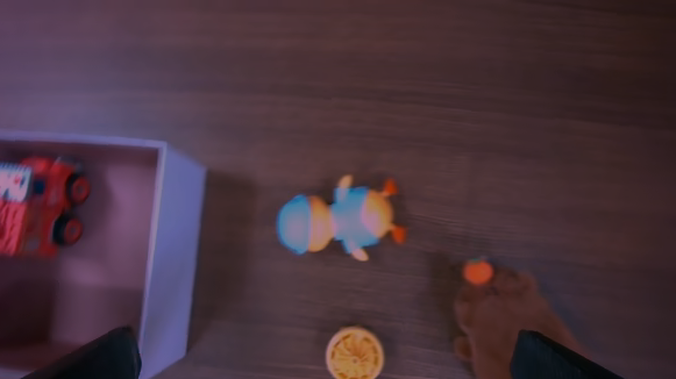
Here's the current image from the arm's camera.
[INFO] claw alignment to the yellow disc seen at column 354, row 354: 0.023 m right, 0.190 m down
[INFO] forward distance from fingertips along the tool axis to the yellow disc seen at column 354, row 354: 0.184 m
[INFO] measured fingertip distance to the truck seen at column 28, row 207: 0.358 m
